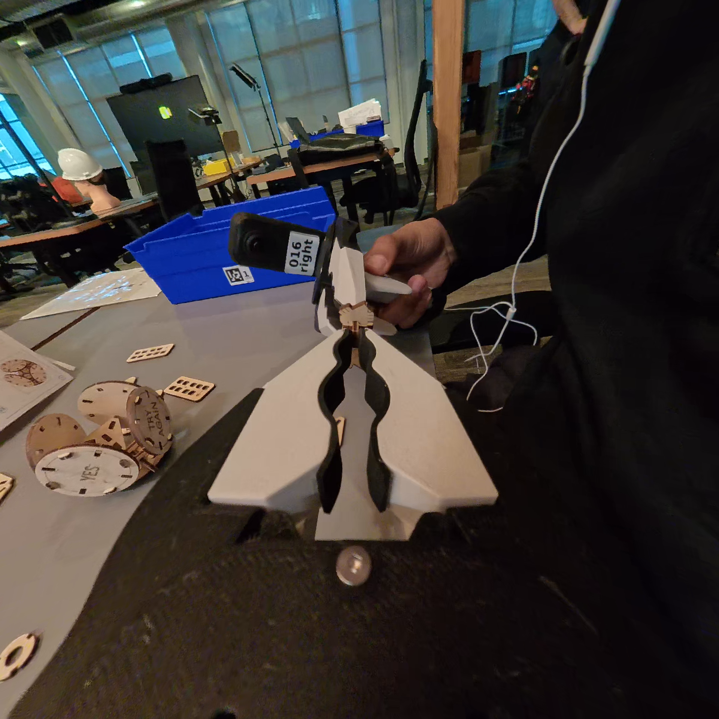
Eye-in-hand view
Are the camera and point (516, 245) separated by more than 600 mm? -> No
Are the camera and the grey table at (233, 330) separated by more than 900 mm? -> No
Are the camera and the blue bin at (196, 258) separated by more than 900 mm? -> No
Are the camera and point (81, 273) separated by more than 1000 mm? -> Yes
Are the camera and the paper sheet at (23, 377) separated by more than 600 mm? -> No
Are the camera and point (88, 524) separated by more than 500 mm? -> No
